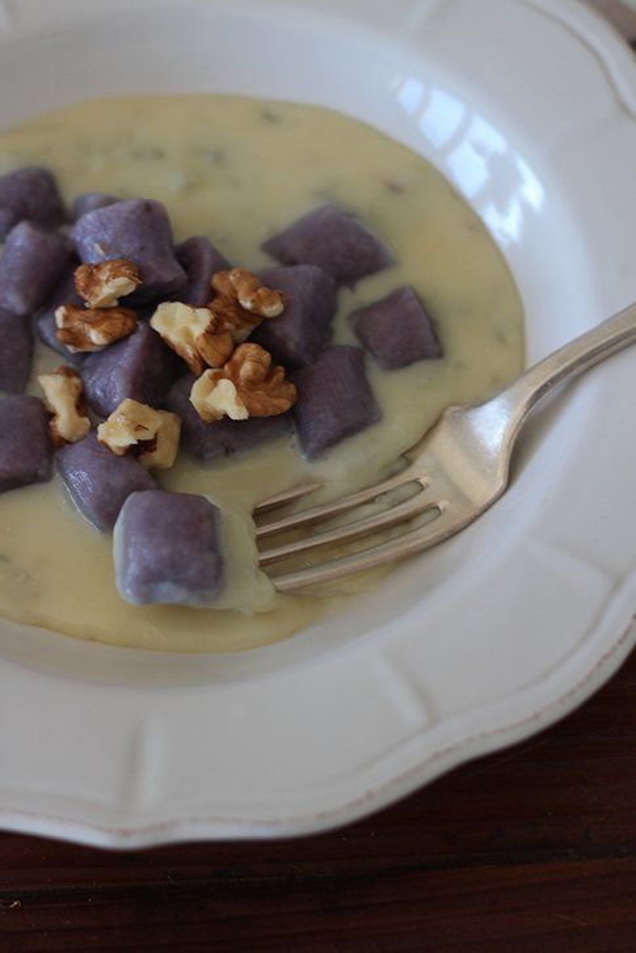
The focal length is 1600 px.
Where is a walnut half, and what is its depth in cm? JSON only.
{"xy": [243, 388], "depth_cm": 37.0}
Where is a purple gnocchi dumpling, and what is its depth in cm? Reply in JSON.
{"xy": [331, 245], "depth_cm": 40.4}
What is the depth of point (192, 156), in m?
0.433
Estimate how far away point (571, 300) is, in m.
0.386
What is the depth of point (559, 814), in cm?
34.0
